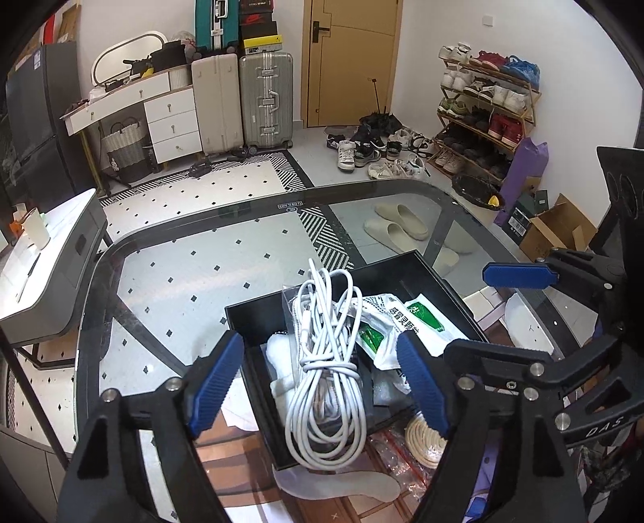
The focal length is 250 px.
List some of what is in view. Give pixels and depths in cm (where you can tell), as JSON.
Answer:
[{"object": "bundled white cable", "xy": [326, 362]}, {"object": "glass table", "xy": [169, 278]}, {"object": "white cloth", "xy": [282, 354], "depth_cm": 19.2}, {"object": "black tray", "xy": [258, 310], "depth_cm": 18.3}]

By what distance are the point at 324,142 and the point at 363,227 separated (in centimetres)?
109.7

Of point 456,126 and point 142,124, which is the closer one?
point 142,124

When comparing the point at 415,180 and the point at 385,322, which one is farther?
the point at 415,180

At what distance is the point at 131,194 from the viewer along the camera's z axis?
4.074 ft

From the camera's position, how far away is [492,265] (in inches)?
5.91

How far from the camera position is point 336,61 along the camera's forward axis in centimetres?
157.1

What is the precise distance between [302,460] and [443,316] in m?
0.164

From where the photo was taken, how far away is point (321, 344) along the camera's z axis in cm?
12.9

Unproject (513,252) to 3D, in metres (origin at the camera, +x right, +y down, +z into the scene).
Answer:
(1.019, -0.081, 1.015)

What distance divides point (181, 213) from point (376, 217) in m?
0.926

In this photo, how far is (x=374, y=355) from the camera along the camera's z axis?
0.584ft

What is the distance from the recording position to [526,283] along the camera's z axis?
0.130 m

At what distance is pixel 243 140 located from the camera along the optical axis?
149.6 cm

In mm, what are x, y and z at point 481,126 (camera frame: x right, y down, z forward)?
(975, -854, 1086)

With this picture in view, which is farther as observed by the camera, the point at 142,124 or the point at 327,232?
the point at 142,124

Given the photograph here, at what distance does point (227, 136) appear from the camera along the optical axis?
4.637 ft

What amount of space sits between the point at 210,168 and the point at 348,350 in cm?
161.0
